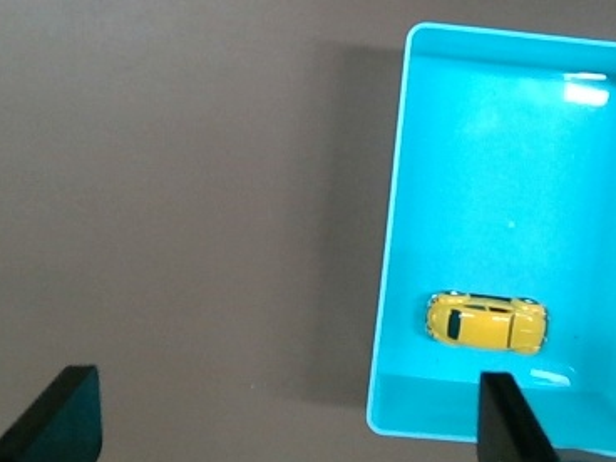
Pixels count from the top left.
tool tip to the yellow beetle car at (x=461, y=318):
429 mm.
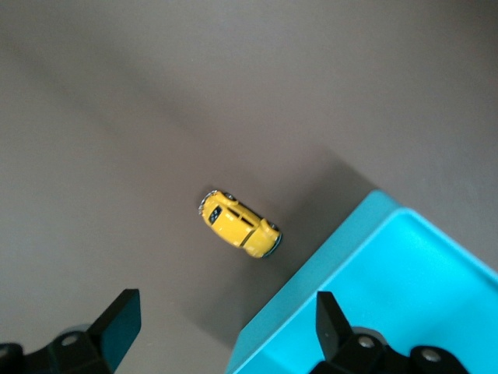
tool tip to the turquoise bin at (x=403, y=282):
332 mm.
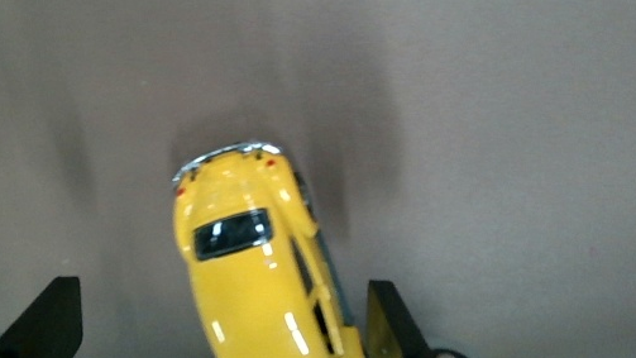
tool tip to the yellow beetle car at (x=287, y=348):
28 mm.
